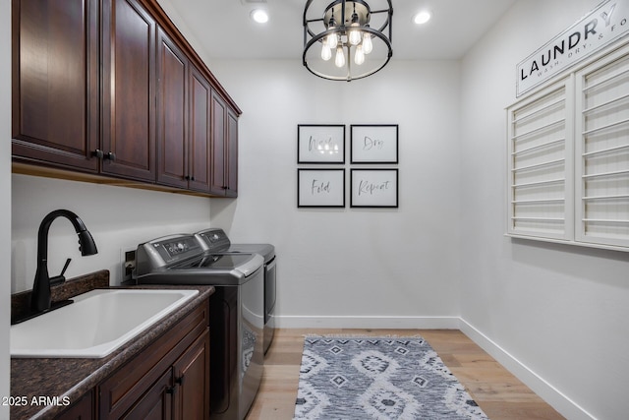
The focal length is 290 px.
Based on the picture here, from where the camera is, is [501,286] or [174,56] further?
[501,286]

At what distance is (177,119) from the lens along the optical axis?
1.72 meters

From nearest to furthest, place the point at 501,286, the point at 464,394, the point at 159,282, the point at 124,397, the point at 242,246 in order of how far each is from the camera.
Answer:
the point at 124,397 → the point at 159,282 → the point at 464,394 → the point at 501,286 → the point at 242,246

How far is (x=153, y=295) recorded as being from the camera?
1414 millimetres

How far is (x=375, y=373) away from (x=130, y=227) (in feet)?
6.58

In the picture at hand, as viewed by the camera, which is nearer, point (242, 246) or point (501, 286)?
point (501, 286)

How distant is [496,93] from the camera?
2.38 m

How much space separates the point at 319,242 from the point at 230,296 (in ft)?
4.93

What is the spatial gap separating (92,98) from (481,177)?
9.19 feet

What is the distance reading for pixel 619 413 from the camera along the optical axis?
4.64 feet

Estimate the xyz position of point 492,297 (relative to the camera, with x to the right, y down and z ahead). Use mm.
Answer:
(1515, 743, 2434)

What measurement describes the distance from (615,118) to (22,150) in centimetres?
243

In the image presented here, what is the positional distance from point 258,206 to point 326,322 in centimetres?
140

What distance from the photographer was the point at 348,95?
2.99 metres

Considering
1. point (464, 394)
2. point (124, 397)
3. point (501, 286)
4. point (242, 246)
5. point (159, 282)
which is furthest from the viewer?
point (242, 246)

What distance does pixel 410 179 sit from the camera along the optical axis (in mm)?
2988

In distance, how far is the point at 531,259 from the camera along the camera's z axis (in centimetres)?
200

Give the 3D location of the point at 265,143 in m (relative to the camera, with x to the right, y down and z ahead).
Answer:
(-0.51, -0.70, 2.98)

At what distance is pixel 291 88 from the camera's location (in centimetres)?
298

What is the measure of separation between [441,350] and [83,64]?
3.03m

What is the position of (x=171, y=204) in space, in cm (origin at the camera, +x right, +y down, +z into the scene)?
(-114, -5, 229)

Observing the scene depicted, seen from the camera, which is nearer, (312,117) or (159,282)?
(159,282)

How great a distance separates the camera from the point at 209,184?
224 centimetres
